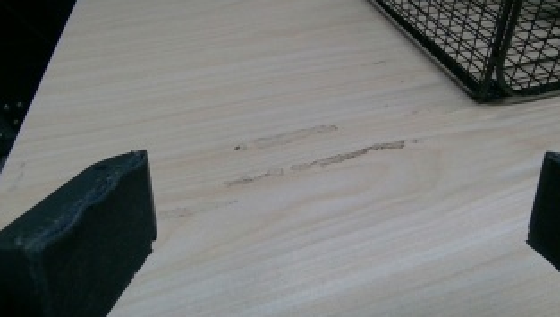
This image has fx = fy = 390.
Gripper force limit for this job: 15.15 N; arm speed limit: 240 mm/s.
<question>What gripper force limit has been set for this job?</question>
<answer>15.15 N</answer>
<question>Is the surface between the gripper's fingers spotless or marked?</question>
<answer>Marked with dark scuffs</answer>
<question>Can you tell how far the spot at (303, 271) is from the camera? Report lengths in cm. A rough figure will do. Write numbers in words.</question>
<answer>sixteen centimetres</answer>
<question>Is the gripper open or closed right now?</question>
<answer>The gripper is open, with a wide gap between its two fingers.</answer>
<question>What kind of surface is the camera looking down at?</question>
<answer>It is a light surface with a wood-grain look.</answer>
